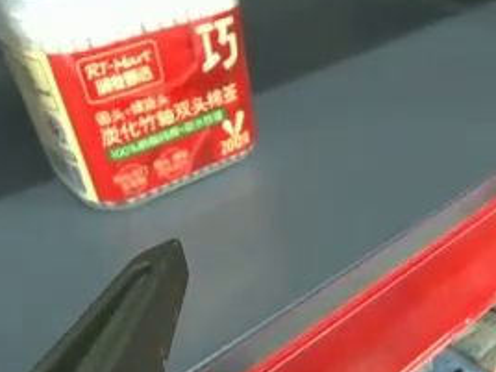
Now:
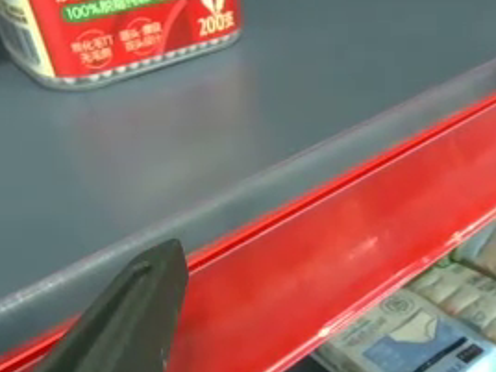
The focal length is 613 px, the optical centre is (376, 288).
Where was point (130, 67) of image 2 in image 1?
[161, 188]
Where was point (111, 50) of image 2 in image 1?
[146, 178]
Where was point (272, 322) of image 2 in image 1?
out of view
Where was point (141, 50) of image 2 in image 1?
[171, 174]
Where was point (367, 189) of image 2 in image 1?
[370, 311]
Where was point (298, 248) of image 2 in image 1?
[313, 369]
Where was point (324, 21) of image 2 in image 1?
[330, 129]
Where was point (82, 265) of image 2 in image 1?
out of view
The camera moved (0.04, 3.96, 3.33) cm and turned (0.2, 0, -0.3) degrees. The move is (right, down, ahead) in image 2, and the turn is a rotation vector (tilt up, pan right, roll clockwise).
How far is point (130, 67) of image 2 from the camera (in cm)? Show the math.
In image 1: (161, 188)
Lens distortion: small
With the camera's turn undone = (161, 188) rotated by (-0.2, 0, 0.3) degrees = (162, 189)
Shift in y = 189 − 67 = 122 px
Pixels from centre = 189 − 288 = -99 px
Depth = (focal length × move down − pixels from centre × move ahead) / shift = (613 × 3.96 − (-99) × 3.33) / 122 = (2427.48 − (-329.67)) / 122 = 2757.15 / 122 = 22.6 cm
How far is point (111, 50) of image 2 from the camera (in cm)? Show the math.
In image 1: (146, 178)
Lens distortion: small
With the camera's turn undone = (146, 178) rotated by (-0.2, 0, 0.3) degrees = (147, 179)
Shift in y = 179 − 50 = 129 px
Pixels from centre = 179 − 288 = -109 px
Depth = (focal length × move down − pixels from centre × move ahead) / shift = (613 × 3.96 − (-109) × 3.33) / 129 = (2427.48 − (-362.97)) / 129 = 2790.45 / 129 = 21.6 cm
